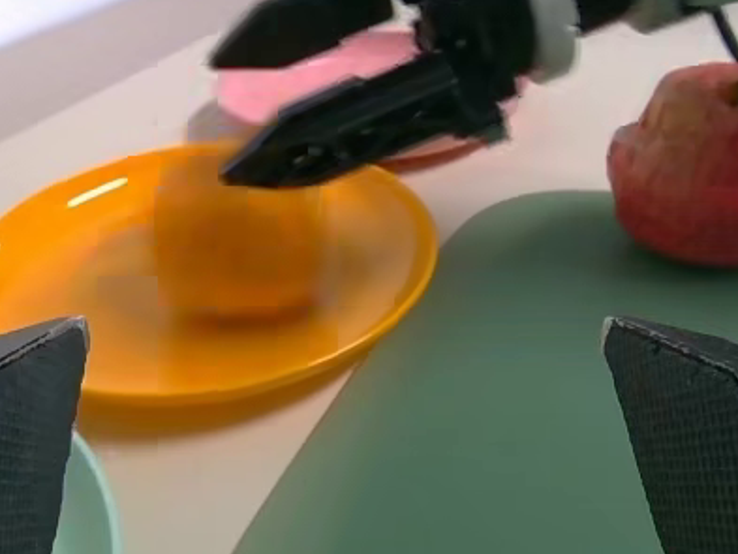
- Find the distance between the spot at pixel <10, 46> and the camera. Give it in m. Number only.
= 0.666
- For the log: distance between the spot at pixel <716, 444> and the spot at pixel <342, 40>, in m? Number only.
= 0.246
- The spot at pixel <284, 400> — depth, in m? Number only.
= 0.255
- Which of the spot at pixel <676, 143> or the spot at pixel <496, 241> is the shorter distance from the camera?
= spot at pixel <676, 143>
